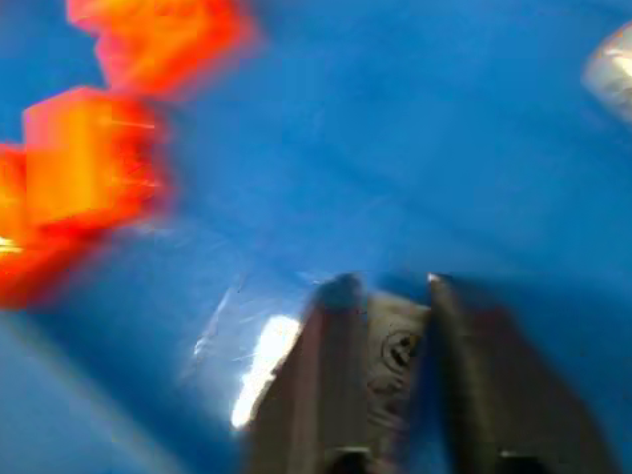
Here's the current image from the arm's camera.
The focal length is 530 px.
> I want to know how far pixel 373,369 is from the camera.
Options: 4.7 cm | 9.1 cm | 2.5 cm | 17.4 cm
9.1 cm
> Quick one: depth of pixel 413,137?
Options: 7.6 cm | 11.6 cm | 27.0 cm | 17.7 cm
11.6 cm
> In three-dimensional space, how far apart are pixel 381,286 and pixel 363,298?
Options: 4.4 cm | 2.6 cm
2.6 cm
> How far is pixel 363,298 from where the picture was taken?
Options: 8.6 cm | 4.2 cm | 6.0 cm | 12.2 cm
8.6 cm
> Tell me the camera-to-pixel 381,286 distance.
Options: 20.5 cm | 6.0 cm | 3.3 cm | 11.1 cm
11.1 cm
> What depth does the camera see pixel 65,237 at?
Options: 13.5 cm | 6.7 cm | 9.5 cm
13.5 cm
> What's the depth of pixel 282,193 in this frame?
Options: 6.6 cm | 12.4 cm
12.4 cm
